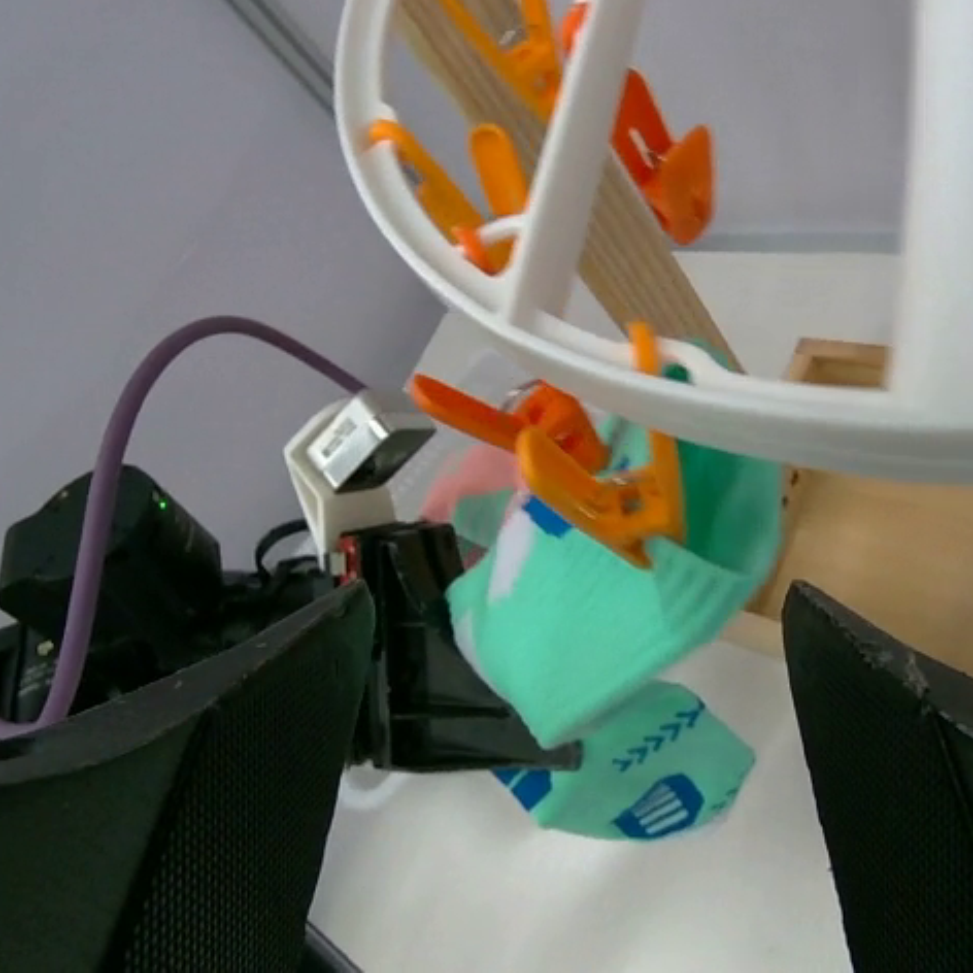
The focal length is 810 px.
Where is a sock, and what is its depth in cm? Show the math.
Location: (662, 772)
Opposite edges: (549, 828), (726, 726)
Apparent span = sqrt((726 - 549)^2 + (828 - 726)^2) = 204 px
Actual span ≈ 9.0 cm
Distance from the camera = focal length * actual span / apparent span = 810 * 9.0 / 204 = 35.7 cm
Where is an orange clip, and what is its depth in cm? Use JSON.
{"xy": [633, 508], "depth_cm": 21.3}
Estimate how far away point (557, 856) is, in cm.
58.5
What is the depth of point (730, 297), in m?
0.760
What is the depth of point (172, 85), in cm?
76.3
